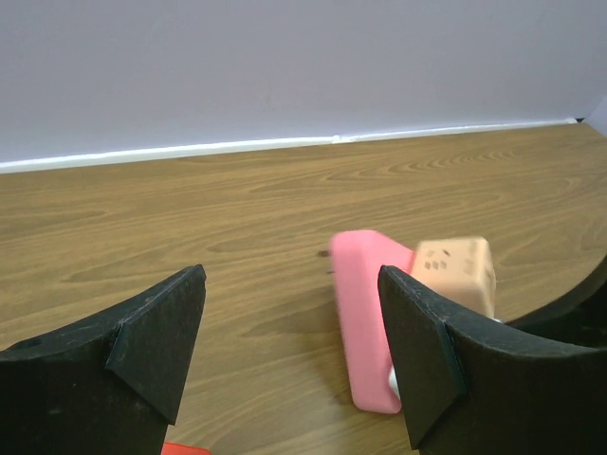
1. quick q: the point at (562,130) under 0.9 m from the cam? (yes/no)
Yes
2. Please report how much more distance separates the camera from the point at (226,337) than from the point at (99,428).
From the camera, the point at (226,337) is more distant than the point at (99,428) by 0.227 m.
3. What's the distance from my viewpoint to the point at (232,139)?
In this image, the depth of the point at (232,139) is roughly 0.466 m.
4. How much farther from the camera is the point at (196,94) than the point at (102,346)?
Relative to the point at (102,346), the point at (196,94) is further back by 0.329 m.
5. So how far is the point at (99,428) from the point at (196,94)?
As the crow flies, the point at (99,428) to the point at (196,94) is 0.389 m.
